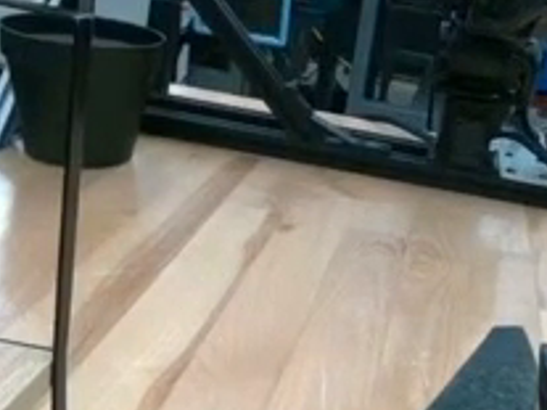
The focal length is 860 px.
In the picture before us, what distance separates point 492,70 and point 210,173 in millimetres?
248

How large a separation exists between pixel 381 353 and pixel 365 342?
1.2 centimetres

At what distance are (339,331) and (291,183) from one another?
0.241 m

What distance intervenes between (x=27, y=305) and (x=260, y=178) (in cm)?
26.5

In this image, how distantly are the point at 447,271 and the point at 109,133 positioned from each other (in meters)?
0.281

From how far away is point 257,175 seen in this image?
2.360ft

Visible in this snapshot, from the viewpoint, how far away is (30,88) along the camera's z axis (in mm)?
666

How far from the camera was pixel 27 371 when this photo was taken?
0.344 meters

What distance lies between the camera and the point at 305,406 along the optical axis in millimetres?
414

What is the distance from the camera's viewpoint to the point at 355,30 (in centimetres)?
280.7

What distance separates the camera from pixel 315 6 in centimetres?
271.9

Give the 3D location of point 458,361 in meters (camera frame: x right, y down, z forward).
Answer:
(0.103, 0.087, 0.465)

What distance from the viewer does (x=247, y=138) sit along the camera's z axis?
2.538 ft

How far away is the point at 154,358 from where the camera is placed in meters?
0.445

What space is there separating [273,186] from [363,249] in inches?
5.11

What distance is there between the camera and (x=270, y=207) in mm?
658

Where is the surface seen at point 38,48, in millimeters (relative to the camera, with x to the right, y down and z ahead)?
(-160, -110, 644)

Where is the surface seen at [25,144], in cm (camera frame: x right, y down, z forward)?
(-18.4, -4.6, 70.1)
